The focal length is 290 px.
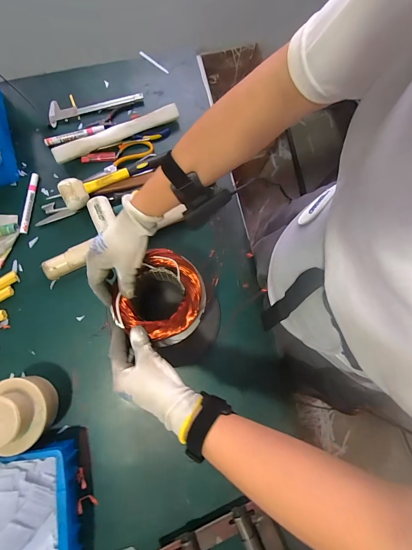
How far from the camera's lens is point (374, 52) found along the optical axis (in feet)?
0.711

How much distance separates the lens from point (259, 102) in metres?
0.272

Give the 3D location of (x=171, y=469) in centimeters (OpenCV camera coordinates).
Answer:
(-6.8, 35.5, 55.1)

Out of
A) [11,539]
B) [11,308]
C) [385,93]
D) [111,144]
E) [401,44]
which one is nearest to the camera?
[401,44]

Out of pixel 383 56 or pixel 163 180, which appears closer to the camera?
pixel 383 56

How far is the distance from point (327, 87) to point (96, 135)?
53.8 cm

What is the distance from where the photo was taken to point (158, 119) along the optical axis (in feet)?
2.096

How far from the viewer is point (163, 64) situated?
27.57 inches

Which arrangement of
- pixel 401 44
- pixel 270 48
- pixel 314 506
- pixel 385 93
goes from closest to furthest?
1. pixel 401 44
2. pixel 385 93
3. pixel 314 506
4. pixel 270 48

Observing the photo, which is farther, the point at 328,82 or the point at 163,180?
the point at 163,180

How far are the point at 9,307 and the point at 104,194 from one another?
0.307 m

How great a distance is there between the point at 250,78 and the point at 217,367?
19.05 inches

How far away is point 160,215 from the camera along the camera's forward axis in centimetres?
35.9

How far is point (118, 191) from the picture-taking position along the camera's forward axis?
0.610m

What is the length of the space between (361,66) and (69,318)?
0.593 meters

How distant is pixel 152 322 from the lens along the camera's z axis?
417 millimetres

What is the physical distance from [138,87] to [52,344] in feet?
2.110

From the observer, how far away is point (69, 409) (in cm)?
54.9

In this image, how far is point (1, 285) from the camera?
0.564 m

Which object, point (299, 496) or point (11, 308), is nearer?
point (299, 496)

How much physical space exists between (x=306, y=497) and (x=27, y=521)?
0.456 meters

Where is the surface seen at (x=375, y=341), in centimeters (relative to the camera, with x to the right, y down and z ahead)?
(13.4, 5.2, 24.7)

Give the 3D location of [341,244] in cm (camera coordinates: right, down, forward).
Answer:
(13.1, -3.2, 29.4)
